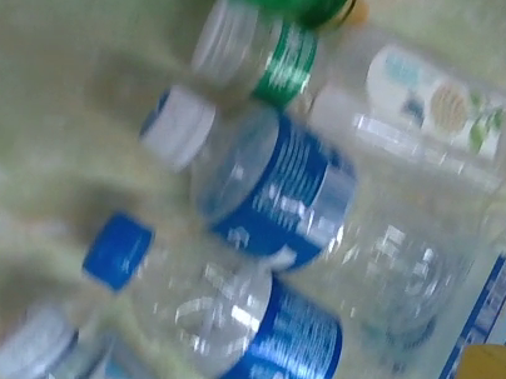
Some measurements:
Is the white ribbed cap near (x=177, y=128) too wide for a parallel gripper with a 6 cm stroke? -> no
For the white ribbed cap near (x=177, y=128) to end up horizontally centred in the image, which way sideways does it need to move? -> right
